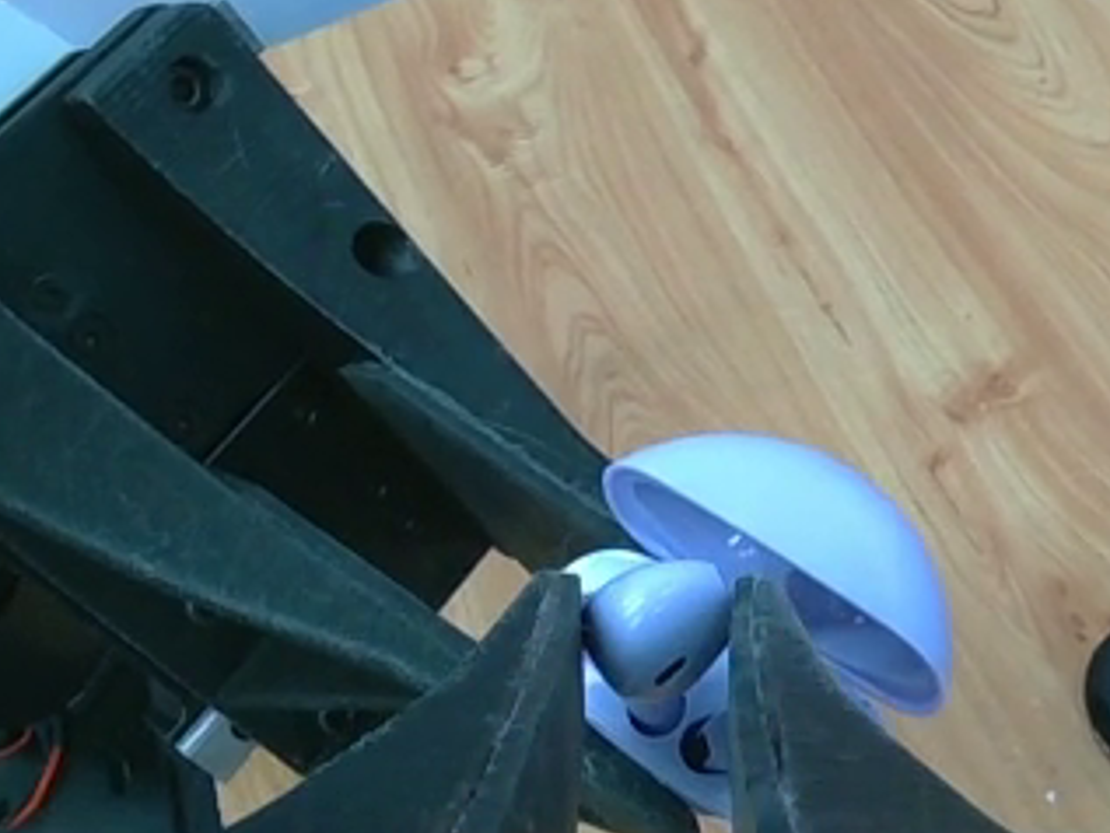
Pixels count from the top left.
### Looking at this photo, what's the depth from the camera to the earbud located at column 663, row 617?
13.8 centimetres

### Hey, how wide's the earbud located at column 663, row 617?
1.6 centimetres

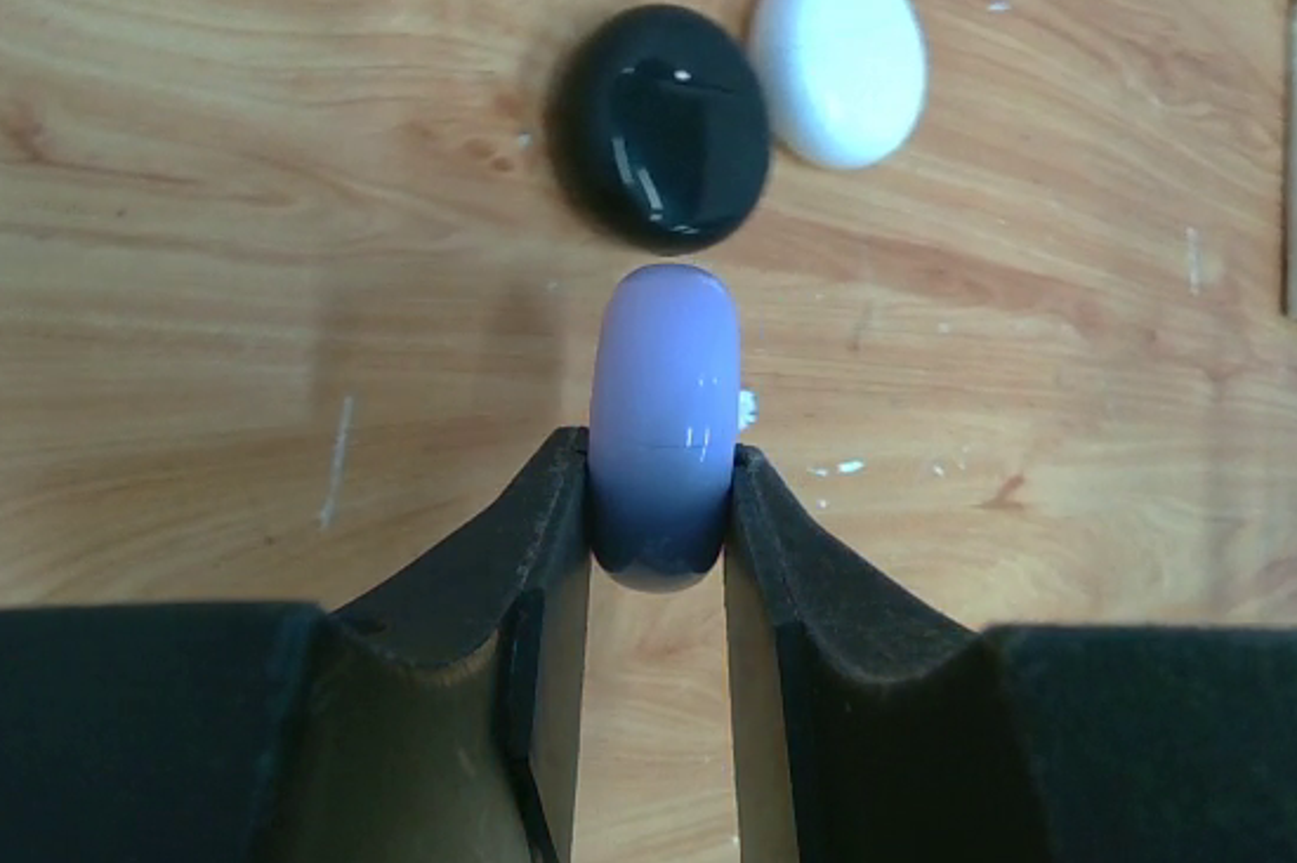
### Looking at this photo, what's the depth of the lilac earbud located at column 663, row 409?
12.0 centimetres

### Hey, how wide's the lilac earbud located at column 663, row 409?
2.0 centimetres

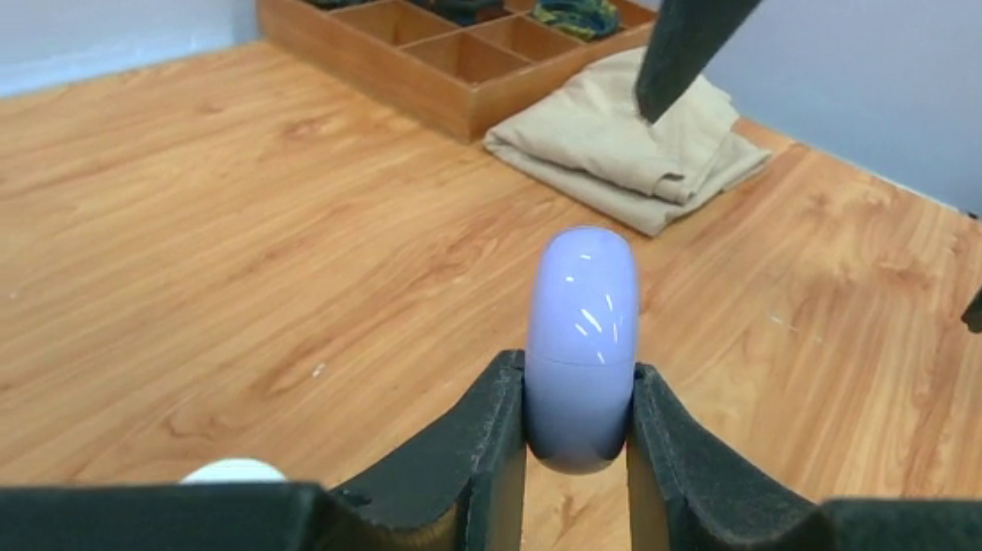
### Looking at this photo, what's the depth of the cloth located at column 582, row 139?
55.4 centimetres

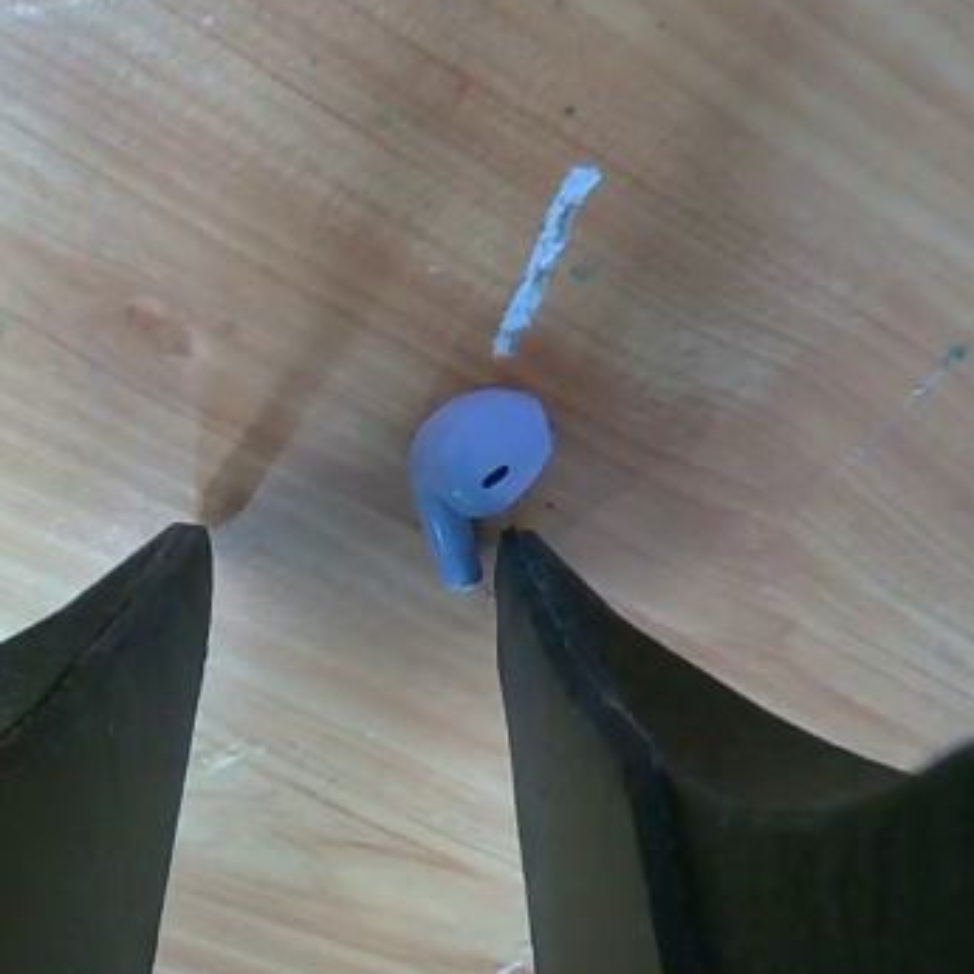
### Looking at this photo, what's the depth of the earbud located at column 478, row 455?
14.0 centimetres

